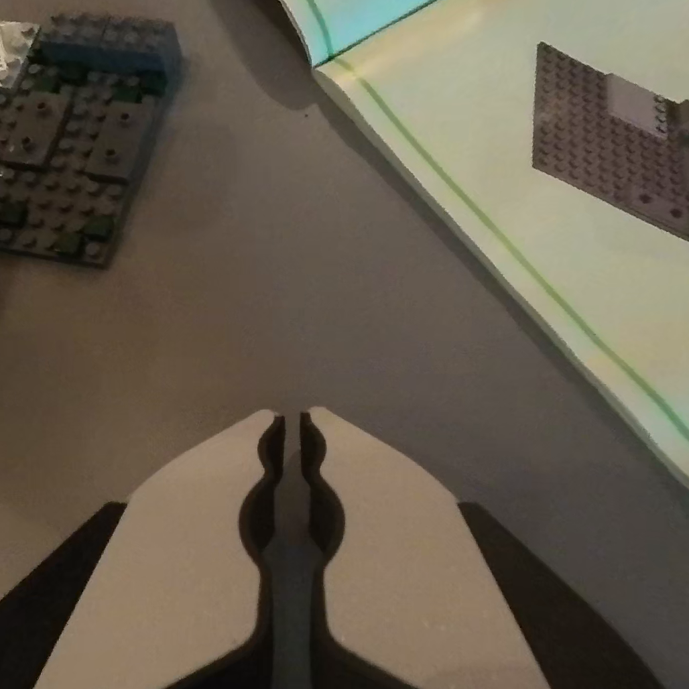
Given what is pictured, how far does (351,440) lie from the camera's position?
0.112 m

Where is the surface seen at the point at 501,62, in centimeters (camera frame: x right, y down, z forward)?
(5.3, -9.5, 22.2)

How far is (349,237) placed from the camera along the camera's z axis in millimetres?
192

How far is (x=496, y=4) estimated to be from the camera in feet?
0.770

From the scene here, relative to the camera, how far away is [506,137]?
0.681 ft

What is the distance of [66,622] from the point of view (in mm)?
64

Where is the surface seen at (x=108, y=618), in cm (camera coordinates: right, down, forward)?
(-3.2, 3.7, 6.5)

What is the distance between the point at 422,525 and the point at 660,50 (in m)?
0.211

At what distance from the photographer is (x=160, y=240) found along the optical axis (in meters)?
0.191

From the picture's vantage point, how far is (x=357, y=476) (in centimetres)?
10.0

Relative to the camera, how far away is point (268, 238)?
192mm

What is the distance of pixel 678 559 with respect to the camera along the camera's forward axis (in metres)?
0.146

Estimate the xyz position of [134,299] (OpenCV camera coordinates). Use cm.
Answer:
(-7.1, -1.3, 17.9)
